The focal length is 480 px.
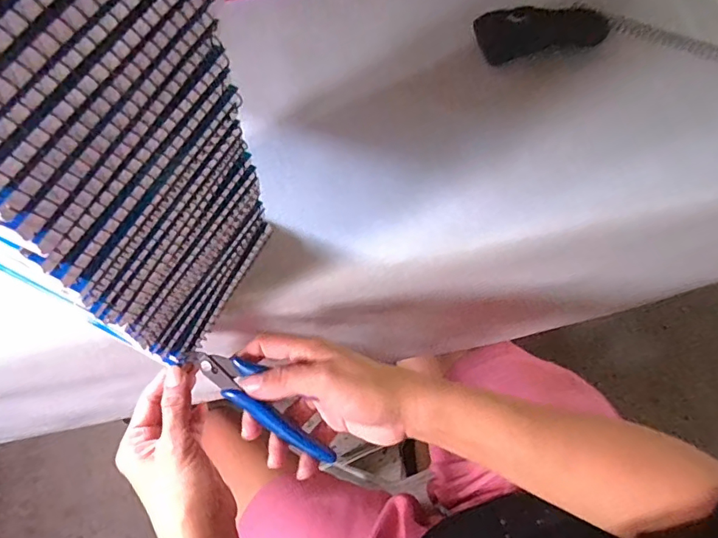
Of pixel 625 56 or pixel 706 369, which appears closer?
pixel 625 56

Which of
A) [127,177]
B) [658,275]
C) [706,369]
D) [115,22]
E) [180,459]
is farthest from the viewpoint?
[706,369]

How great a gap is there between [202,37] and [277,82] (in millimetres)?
272

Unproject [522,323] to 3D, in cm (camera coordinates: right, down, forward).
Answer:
(17.6, 6.0, 53.6)

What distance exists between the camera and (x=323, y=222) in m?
0.39

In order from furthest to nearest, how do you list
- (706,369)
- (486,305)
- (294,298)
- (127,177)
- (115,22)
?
(706,369) > (486,305) > (294,298) > (127,177) > (115,22)

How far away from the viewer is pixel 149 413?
325mm

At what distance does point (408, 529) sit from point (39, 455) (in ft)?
3.17

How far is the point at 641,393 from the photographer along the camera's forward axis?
1177 millimetres

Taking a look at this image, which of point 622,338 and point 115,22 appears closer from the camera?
point 115,22

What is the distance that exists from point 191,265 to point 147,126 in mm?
106

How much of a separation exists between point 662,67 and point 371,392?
0.42m

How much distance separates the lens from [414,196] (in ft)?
1.34

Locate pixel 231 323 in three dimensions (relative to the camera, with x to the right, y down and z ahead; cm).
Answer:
(-9.9, 4.2, 36.3)

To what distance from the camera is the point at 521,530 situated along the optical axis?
366mm

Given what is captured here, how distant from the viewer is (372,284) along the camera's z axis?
0.39 m

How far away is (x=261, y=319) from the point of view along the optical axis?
1.229ft

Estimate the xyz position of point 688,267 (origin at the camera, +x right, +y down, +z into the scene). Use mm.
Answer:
(335, -1, 514)

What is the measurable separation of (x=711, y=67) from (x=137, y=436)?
0.58 meters

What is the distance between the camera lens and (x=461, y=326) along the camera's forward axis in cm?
48.8

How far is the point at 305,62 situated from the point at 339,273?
24.2cm

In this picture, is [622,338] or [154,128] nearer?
[154,128]

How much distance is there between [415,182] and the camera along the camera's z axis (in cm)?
41.5
